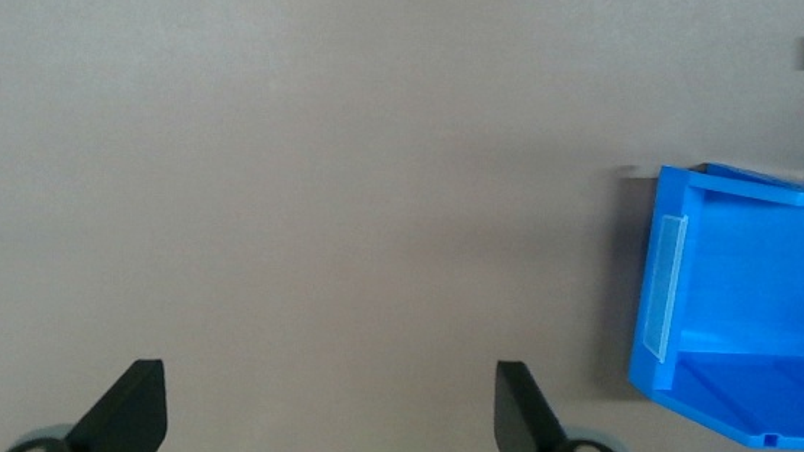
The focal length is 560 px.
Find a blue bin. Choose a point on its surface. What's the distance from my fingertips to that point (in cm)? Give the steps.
Where the fingertips would meet: pixel (331, 398), depth ≈ 16.4 cm
Blue bin: pixel (730, 328), depth ≈ 63.7 cm
Ahead = object depth − fingertip depth = 63.7 − 16.4 = 47.3 cm
Right of the fingertips ≈ 42.7 cm
Down from the fingertips ≈ 10.1 cm
Straight-line distance = √(ahead² + right² + down²) = √(47.3² + 42.7² + 10.1²) = 64.5 cm
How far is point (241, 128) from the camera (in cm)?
60.8
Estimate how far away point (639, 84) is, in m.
0.59
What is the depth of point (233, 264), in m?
0.64
